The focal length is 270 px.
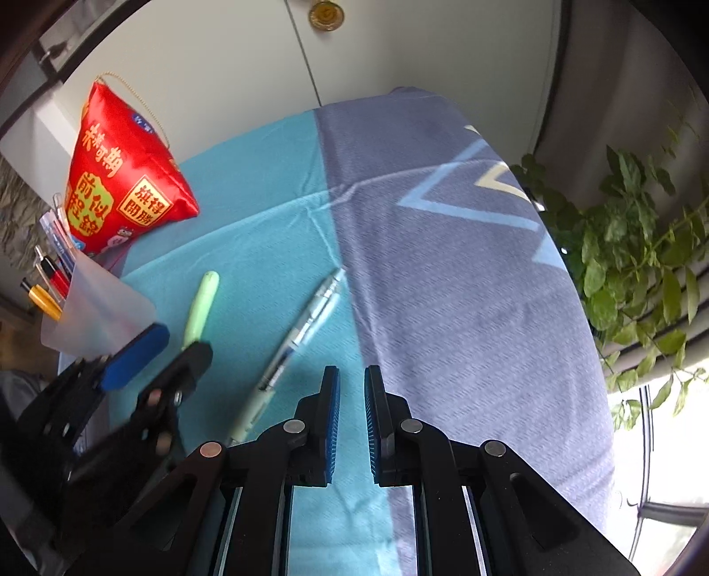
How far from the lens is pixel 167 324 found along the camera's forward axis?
18.8 cm

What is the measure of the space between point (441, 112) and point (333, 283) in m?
0.231

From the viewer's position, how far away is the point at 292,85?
1.271 feet

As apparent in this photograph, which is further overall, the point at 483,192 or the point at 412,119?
the point at 412,119

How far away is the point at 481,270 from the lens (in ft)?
0.519

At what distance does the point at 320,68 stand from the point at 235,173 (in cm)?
32.2

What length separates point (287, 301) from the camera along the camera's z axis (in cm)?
17.5

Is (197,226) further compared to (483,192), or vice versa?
(197,226)

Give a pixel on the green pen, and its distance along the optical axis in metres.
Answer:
(202,306), 0.176 metres

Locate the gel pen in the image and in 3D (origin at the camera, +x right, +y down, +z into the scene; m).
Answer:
(301, 328), at (-0.031, 0.016, 0.165)

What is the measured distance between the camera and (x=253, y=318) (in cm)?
17.5

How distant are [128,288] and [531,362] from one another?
29.5cm

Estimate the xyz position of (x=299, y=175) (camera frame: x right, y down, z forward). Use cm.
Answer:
(-4.7, -11.4, 22.3)

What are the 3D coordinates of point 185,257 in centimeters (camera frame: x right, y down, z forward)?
(-15.1, -4.1, 21.2)

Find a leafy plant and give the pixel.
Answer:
(638, 266)

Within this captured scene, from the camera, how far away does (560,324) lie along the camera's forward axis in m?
0.134

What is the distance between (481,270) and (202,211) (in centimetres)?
25.4

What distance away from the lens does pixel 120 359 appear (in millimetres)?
111

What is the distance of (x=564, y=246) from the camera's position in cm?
32.9

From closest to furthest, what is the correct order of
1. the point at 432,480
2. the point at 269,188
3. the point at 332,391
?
the point at 432,480 < the point at 332,391 < the point at 269,188

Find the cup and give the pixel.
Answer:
[100, 315]
